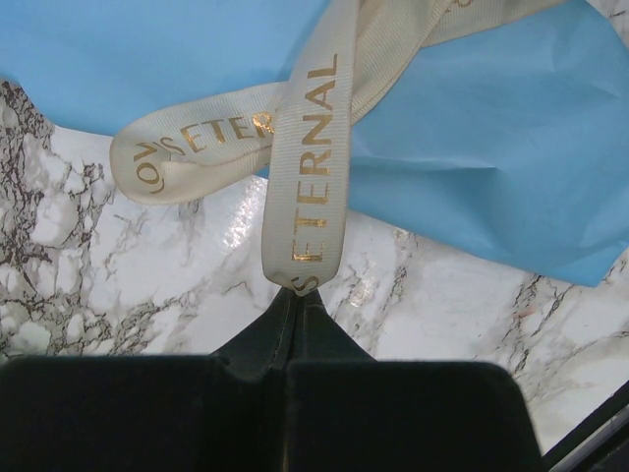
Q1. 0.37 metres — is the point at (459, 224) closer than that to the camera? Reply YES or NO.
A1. YES.

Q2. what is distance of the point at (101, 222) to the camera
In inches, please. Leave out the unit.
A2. 8.8

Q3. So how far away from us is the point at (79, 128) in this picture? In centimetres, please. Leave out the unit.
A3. 13.9

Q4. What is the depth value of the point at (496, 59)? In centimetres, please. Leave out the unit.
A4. 14.1

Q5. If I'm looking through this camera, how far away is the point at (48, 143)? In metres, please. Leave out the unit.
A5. 0.207

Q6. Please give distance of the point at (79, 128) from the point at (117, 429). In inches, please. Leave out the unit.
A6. 5.6

